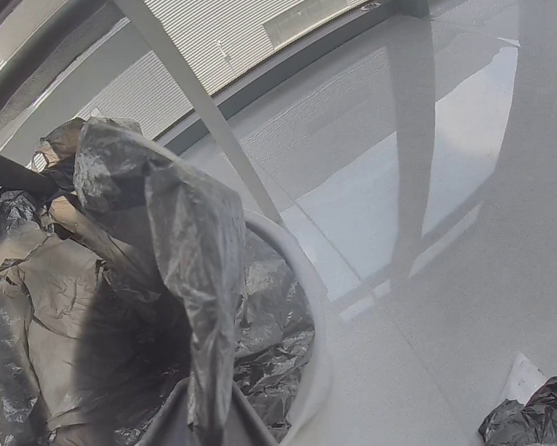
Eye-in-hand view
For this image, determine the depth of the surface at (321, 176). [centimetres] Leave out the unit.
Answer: 53.9
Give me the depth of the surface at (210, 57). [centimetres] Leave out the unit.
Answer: 71.0
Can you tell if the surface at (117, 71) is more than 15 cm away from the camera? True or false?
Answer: true
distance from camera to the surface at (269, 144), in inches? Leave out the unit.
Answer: 25.7
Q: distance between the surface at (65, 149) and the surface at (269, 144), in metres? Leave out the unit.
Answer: 0.529
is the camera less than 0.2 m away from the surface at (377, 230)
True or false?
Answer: false
